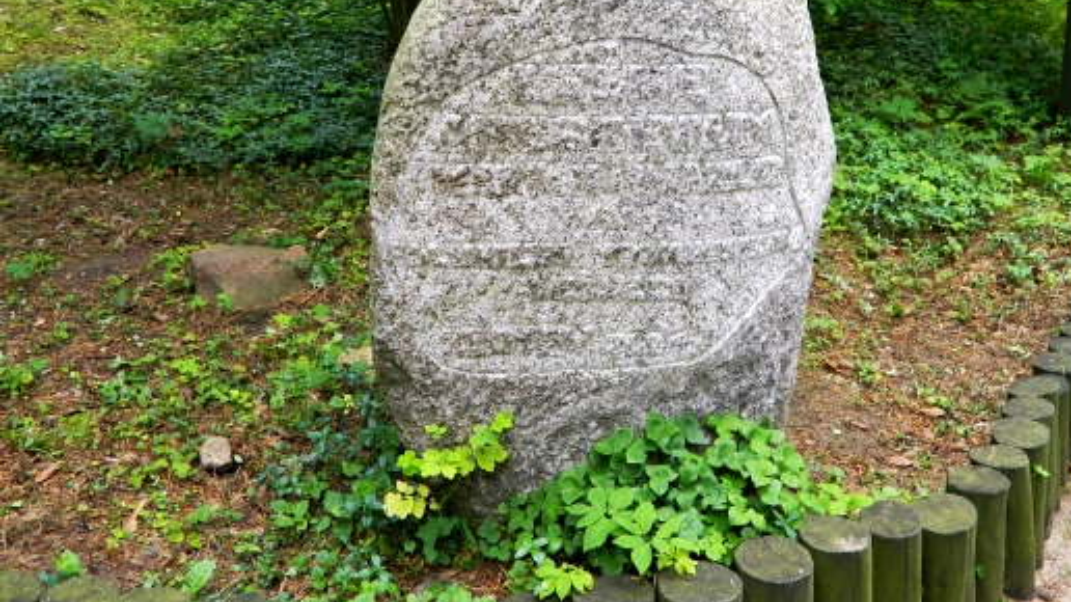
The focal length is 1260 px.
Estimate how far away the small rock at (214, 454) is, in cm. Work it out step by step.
Edges: (216, 435), (216, 473)
True size ≈ 11.5 cm
Size in the image = 473 - 435 = 38 px
Distance = focal length * true size / size in the image = 1260 * 11.5 / 38 = 381.3 cm
